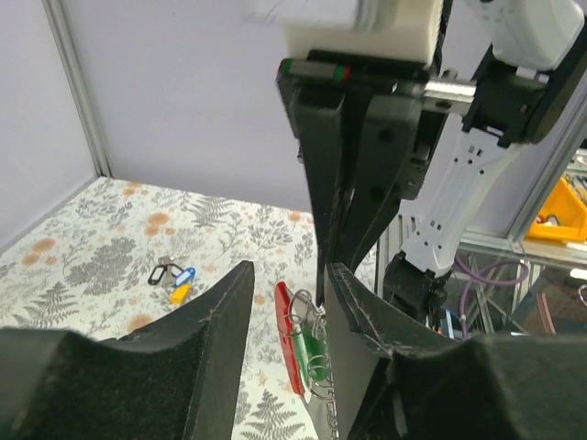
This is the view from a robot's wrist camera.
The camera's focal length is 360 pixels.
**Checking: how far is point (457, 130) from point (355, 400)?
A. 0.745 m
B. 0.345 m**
A. 0.745 m

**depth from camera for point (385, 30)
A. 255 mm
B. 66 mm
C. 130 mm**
C. 130 mm

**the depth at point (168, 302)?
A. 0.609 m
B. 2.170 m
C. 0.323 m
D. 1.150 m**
A. 0.609 m

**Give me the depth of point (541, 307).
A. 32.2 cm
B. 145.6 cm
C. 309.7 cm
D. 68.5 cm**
D. 68.5 cm

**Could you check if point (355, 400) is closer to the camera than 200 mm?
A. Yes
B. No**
A. Yes

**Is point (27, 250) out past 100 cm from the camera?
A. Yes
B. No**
B. No

